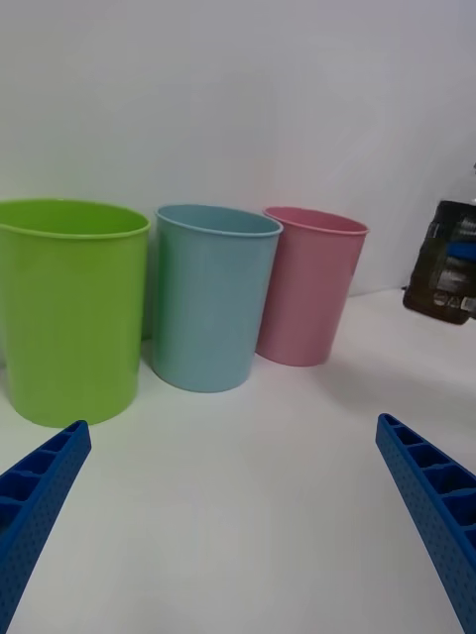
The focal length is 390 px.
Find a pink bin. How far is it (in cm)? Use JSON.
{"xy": [310, 285], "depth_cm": 56.3}
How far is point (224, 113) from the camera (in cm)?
54.9
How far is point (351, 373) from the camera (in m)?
0.619
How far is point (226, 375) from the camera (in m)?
0.511
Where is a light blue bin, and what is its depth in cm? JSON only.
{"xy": [209, 295], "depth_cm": 45.3}
